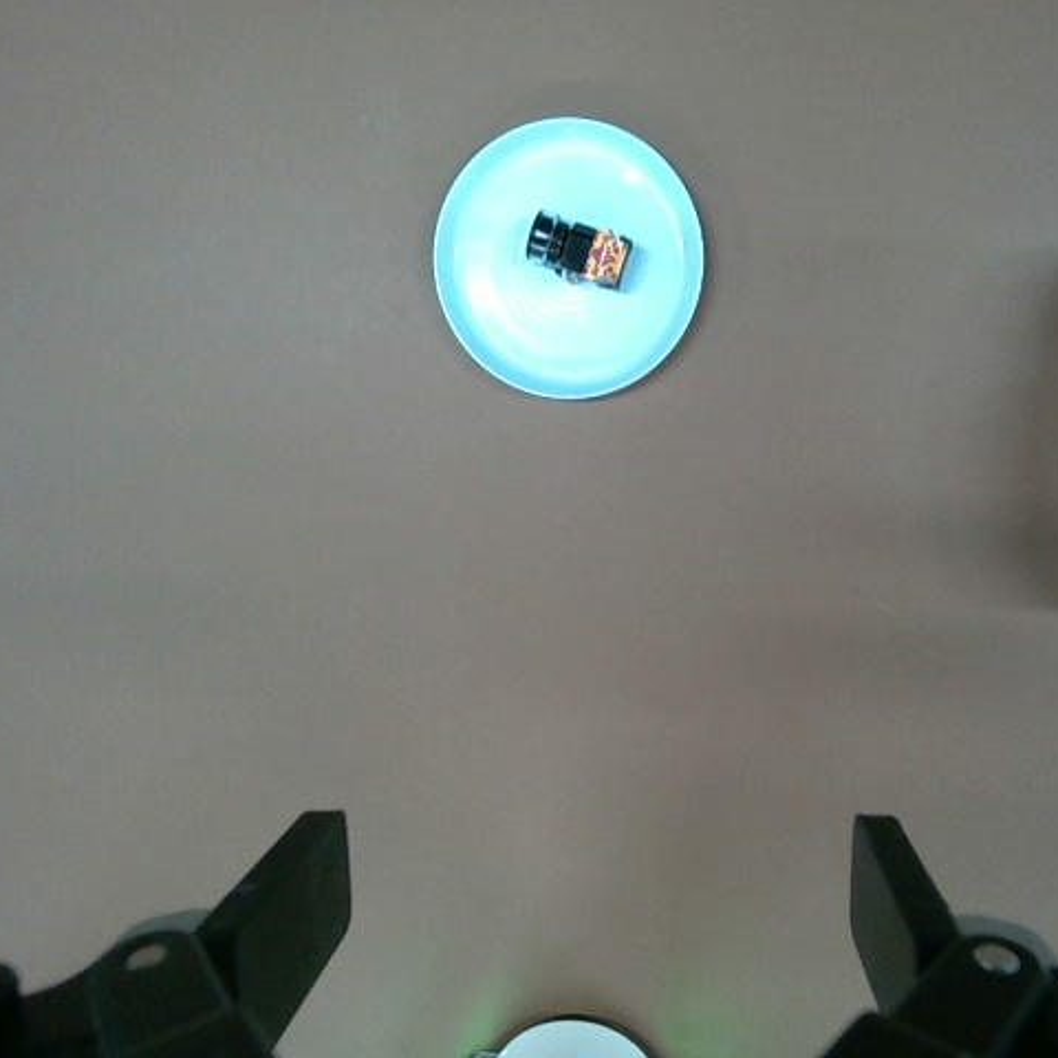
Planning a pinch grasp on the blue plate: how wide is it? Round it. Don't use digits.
Eighteen centimetres
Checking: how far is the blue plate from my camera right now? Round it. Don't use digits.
Sixty centimetres
